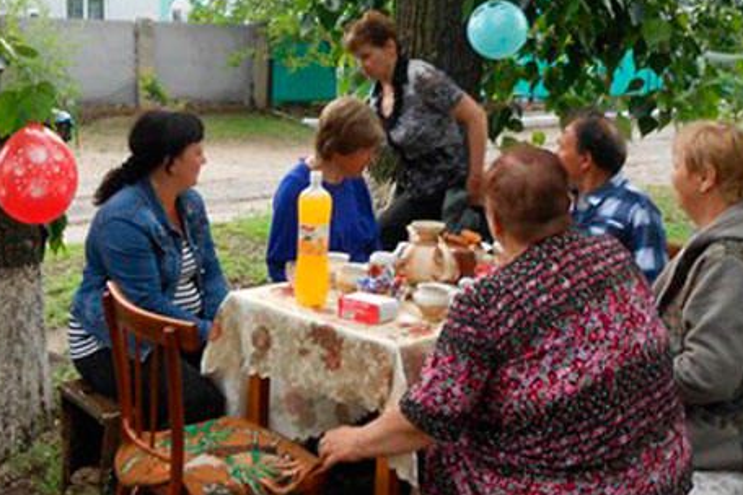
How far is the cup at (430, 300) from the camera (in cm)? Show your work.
Edges: (411, 295), (453, 295)
Real span ≈ 12.0 cm
Span in pixels = 453 − 411 = 42 px
Focal length ≈ 940 px
Depth = focal length × real span / span in pixels = 940 × 12.0 / 42 = 268.6 cm
